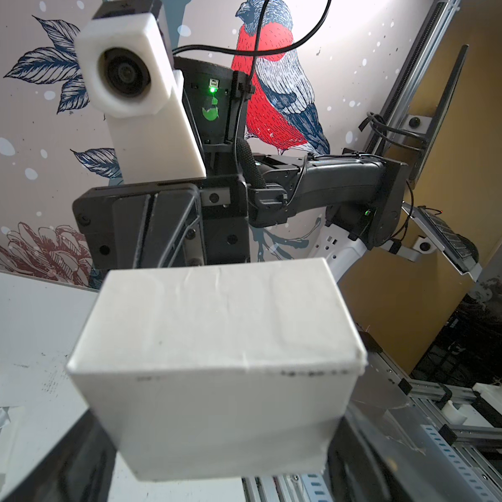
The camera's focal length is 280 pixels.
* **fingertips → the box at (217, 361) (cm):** 4
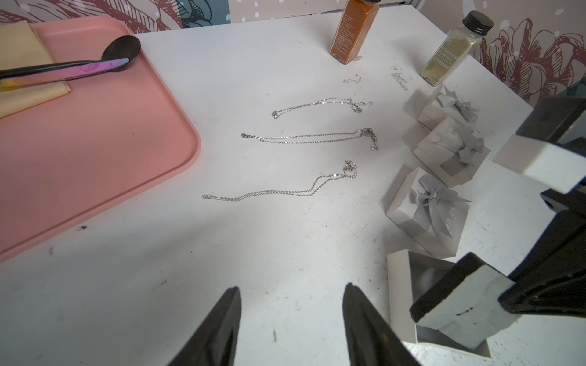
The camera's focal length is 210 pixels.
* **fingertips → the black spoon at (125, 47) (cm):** 34
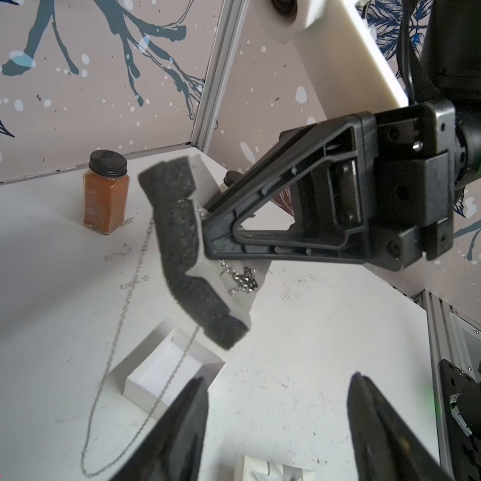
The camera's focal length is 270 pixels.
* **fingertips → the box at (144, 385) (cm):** 25
